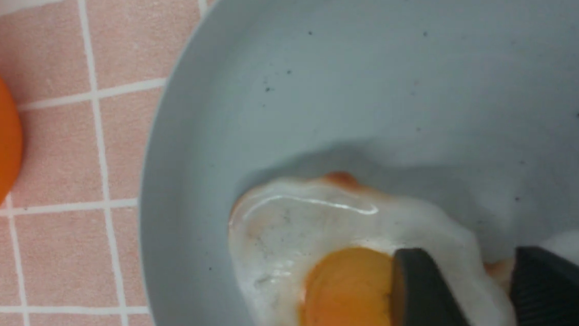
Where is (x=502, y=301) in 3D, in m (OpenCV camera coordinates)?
(0.059, 0.038, 0.129)

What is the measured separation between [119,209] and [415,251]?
0.394ft

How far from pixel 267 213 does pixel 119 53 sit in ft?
0.28

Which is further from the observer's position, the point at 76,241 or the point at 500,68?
the point at 76,241

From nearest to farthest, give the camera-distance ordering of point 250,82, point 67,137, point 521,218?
point 521,218, point 250,82, point 67,137

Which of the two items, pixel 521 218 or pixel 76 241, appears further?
pixel 76 241

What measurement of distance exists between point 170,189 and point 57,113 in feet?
0.21

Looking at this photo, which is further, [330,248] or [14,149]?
[14,149]

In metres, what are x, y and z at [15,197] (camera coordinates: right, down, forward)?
(-0.115, 0.015, 0.196)

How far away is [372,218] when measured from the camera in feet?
0.46

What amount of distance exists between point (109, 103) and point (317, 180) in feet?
0.29

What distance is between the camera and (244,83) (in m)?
0.16

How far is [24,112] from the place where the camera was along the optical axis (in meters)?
0.19

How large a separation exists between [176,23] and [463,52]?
0.322 feet

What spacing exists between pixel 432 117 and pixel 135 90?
0.352ft

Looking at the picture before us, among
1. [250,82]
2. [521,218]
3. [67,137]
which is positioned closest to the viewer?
[521,218]

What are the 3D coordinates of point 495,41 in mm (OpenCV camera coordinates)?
(59, -35, 135)

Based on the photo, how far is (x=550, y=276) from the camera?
9.4cm

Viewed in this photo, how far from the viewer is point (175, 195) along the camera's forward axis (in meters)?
0.16

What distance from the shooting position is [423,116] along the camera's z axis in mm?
143

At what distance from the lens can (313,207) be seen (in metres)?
0.14

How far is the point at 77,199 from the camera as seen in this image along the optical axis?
18.6 centimetres

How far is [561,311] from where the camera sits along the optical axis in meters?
0.09
